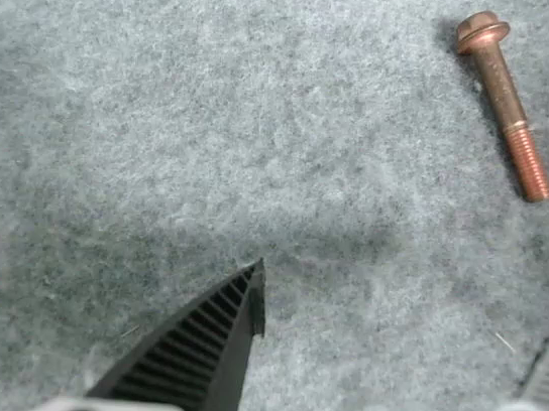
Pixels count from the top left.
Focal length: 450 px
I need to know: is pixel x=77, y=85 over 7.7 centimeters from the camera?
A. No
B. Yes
B.
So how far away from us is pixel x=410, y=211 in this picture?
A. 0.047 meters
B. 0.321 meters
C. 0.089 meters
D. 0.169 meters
D.
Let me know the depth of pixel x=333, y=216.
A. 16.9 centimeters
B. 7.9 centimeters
A.
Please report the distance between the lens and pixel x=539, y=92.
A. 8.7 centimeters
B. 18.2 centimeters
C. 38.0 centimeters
B.
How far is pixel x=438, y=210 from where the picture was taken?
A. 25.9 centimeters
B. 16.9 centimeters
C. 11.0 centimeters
B.
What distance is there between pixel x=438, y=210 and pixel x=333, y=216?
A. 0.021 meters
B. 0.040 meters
B.
